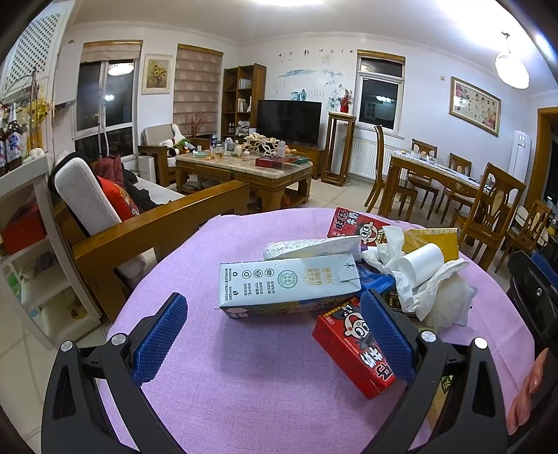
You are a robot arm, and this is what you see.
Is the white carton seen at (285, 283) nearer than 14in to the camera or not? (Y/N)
Y
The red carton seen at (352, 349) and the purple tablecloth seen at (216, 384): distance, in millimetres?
111
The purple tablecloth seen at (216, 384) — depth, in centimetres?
13.7
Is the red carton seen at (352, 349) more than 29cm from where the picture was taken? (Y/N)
N
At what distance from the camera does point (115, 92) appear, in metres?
2.049
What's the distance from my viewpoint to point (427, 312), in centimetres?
17.1
